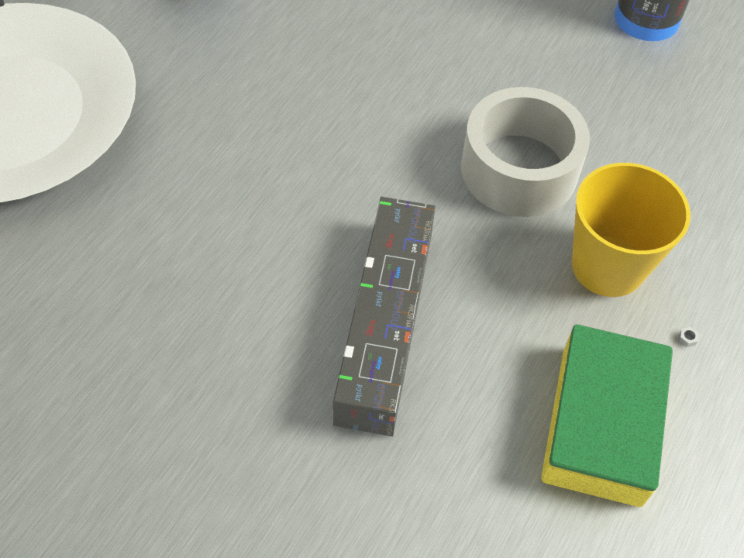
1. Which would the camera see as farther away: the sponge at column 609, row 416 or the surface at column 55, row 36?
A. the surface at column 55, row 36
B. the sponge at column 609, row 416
A.
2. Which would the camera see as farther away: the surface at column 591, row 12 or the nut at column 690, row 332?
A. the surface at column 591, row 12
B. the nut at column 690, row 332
A.
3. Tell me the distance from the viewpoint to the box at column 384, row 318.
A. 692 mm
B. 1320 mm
A.
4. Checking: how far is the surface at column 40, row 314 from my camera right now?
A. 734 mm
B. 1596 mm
A.
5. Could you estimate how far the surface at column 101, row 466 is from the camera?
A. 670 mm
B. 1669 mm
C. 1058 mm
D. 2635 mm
A.
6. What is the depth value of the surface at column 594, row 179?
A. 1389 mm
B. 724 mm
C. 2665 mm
B.
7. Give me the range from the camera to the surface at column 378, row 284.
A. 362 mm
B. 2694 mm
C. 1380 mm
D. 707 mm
D.
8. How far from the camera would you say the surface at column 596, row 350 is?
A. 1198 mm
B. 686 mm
B.
